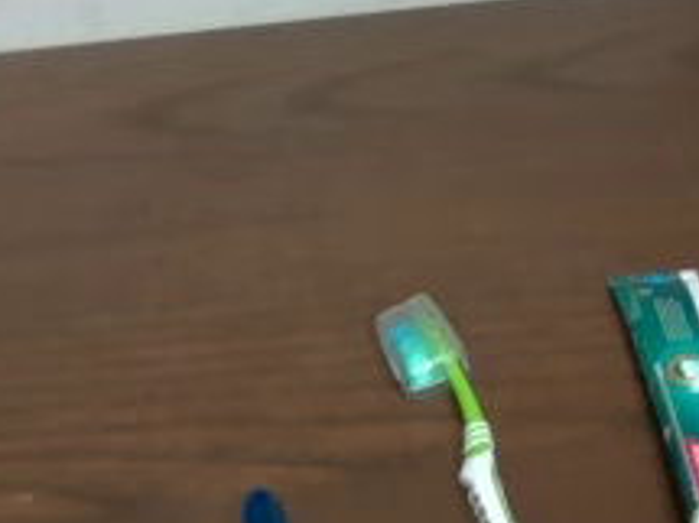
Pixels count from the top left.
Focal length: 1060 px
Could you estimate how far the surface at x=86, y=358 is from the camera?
38.7 centimeters
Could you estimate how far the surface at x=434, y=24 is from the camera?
60.8 centimeters
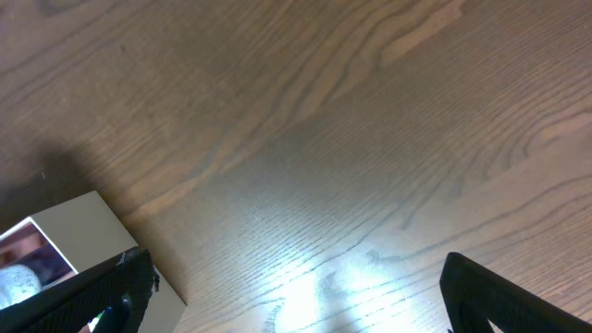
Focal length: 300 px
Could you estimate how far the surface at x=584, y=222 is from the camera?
36.1 centimeters
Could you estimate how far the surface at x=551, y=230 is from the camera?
36.3 centimeters
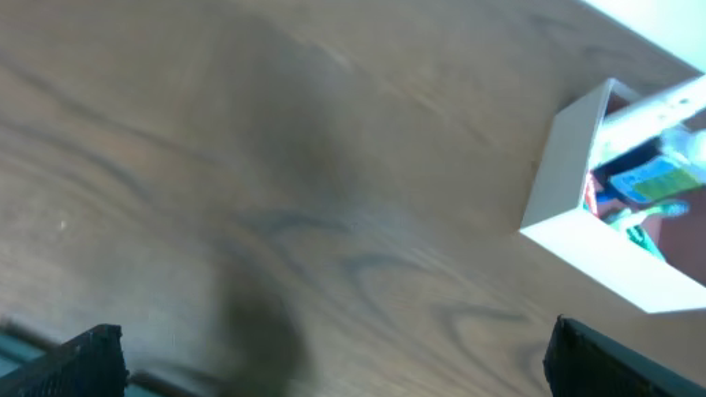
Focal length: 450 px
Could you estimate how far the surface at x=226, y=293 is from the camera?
39.5 centimeters
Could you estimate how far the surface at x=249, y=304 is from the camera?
39.8 centimeters
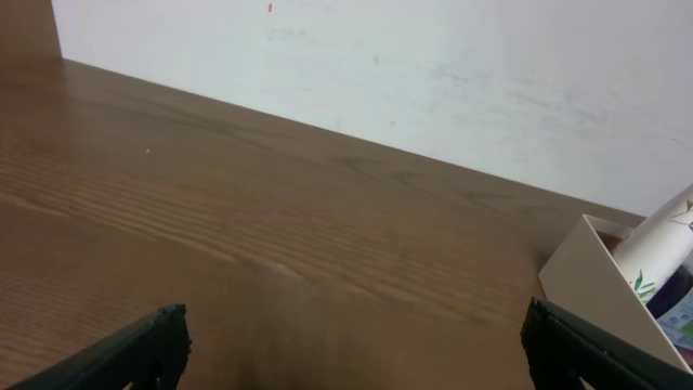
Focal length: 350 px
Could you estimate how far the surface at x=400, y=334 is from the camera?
30.1 centimeters
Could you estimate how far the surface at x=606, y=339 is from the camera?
7.0 centimeters
